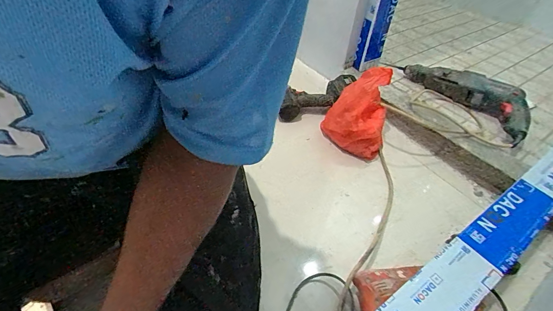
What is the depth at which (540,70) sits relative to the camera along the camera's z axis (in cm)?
92.3

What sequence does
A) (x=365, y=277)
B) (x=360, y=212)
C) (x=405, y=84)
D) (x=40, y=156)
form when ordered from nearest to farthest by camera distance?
1. (x=40, y=156)
2. (x=365, y=277)
3. (x=360, y=212)
4. (x=405, y=84)

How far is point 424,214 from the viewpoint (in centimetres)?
72.8

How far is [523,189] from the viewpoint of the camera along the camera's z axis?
62.0 centimetres

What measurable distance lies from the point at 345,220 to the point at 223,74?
521mm

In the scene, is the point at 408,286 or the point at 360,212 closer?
the point at 408,286

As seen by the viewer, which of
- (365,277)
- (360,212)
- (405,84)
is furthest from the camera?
(405,84)

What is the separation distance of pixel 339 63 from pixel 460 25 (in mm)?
802

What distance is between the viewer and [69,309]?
39.2 centimetres

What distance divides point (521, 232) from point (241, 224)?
47.2 cm

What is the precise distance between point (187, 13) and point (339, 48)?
84.0cm

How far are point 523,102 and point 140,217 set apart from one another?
926 mm

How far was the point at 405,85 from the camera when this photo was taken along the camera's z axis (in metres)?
1.051

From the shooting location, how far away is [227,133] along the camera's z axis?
286 millimetres

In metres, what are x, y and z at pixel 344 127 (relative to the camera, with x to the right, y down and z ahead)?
(0.161, -0.067, 0.760)

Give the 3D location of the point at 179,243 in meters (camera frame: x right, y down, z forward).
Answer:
(-0.099, 0.089, 0.326)

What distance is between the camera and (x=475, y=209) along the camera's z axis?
0.699 meters

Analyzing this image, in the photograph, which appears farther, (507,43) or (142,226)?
(507,43)

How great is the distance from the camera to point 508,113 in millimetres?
820

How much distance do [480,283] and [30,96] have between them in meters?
0.568

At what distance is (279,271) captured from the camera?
603 millimetres

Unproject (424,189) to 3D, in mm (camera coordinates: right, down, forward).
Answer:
(367, 85, 795)

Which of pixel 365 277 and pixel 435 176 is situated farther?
pixel 435 176
